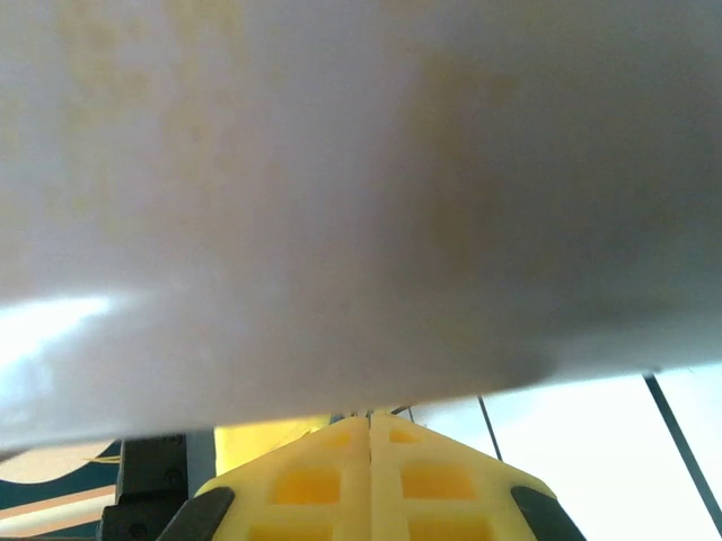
What's the camera's distance to point (671,400)? Answer: ~4.9 inches
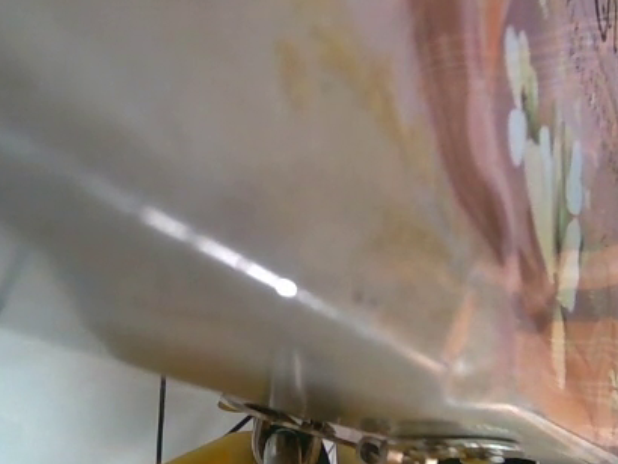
What's the camera's distance to point (146,424)? Answer: ~8.4 inches
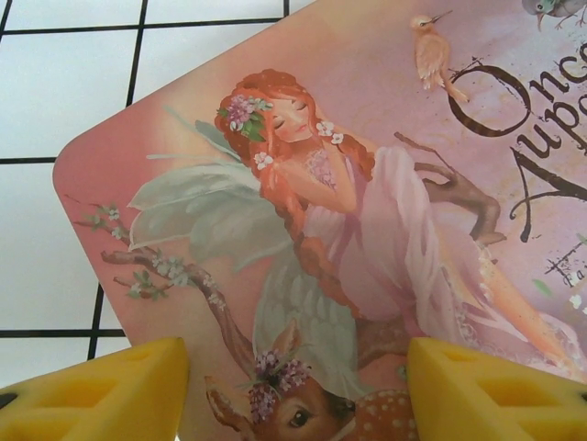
What's the camera's distance to point (519,210)? Answer: ~4.2 inches
